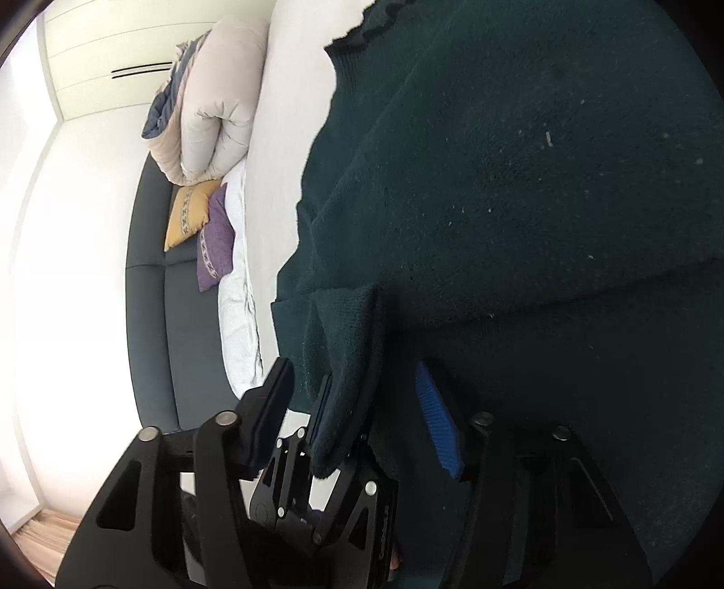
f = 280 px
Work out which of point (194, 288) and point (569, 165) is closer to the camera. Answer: Point (569, 165)
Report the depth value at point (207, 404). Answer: Roughly 1.349 m
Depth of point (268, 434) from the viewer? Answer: Roughly 0.077 m
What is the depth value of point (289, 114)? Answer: Roughly 0.429 m
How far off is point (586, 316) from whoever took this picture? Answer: Roughly 0.073 m
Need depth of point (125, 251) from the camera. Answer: Roughly 1.361 m
